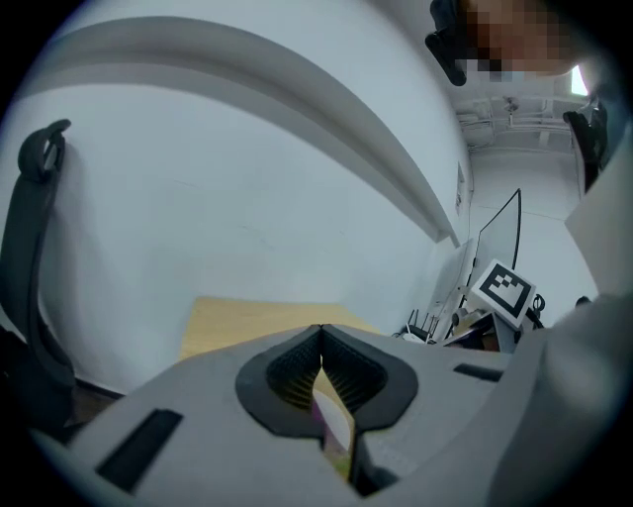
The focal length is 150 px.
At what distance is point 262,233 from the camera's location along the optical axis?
0.483 meters

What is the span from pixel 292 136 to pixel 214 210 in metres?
0.371

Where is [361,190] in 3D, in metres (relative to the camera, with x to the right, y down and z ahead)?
(0.211, -0.299, 0.672)

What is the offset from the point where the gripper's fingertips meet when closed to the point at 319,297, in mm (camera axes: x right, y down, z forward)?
(2, 154, 561)

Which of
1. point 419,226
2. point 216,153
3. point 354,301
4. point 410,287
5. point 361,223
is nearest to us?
point 216,153

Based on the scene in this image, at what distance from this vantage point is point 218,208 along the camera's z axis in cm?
39.4

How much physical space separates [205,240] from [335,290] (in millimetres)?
585

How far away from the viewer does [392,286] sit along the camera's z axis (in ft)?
3.332

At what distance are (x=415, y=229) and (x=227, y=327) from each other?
4.255ft

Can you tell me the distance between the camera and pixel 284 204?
501mm

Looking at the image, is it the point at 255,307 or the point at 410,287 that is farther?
the point at 410,287

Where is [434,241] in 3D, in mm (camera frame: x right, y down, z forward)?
(1257, -124, 1363)

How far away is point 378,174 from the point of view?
712 millimetres

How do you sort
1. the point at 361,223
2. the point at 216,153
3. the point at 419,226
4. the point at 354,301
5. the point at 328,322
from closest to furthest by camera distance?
the point at 216,153 < the point at 328,322 < the point at 361,223 < the point at 354,301 < the point at 419,226

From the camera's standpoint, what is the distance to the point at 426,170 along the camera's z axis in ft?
2.236

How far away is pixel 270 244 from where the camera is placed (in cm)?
50.5

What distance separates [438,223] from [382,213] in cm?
94.2

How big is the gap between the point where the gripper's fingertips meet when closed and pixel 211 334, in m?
0.327

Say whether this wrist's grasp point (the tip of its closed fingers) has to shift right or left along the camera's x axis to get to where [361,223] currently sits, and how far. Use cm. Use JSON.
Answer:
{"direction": "right", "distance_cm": 20.9}

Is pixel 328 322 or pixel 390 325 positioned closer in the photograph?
pixel 328 322

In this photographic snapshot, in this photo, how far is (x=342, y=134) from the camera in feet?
1.807

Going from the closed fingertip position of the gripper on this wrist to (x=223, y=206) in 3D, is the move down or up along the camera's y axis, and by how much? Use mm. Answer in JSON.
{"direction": "up", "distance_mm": 194}

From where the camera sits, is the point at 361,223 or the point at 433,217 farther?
the point at 433,217

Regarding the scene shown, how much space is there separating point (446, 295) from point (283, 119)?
2.649m

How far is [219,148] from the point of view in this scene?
1.145 feet

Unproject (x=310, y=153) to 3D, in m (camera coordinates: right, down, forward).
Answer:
(-0.029, -0.373, 0.504)

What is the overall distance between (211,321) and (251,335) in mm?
113
